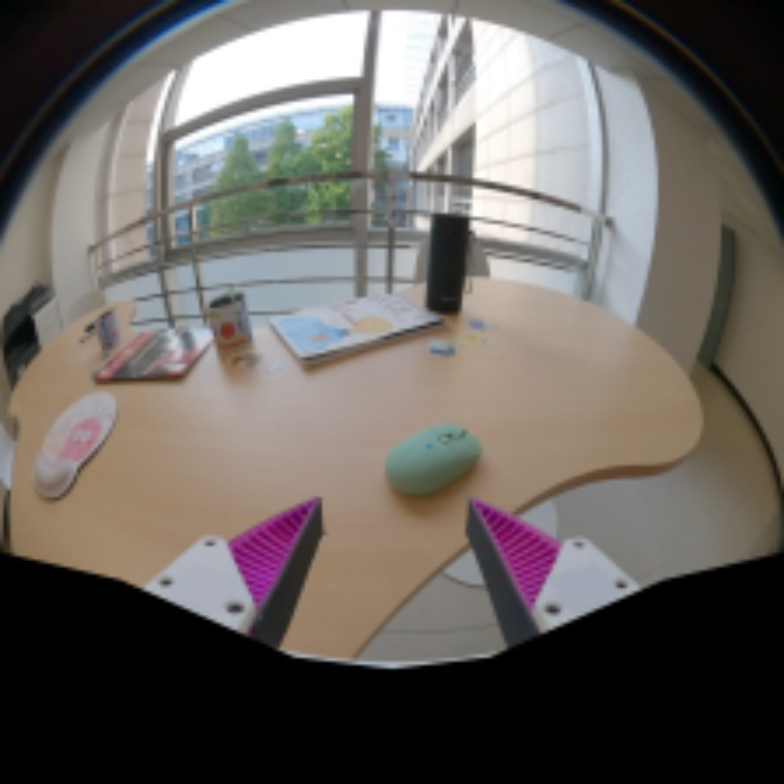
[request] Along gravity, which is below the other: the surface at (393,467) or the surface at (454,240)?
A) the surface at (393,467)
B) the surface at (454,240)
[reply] A) the surface at (393,467)
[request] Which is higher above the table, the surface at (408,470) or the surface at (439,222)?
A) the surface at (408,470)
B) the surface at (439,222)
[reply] B) the surface at (439,222)
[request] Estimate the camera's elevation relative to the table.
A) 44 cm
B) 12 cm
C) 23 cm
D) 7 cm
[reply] C) 23 cm
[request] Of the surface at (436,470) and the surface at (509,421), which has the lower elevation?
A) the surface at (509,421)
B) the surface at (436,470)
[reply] A) the surface at (509,421)
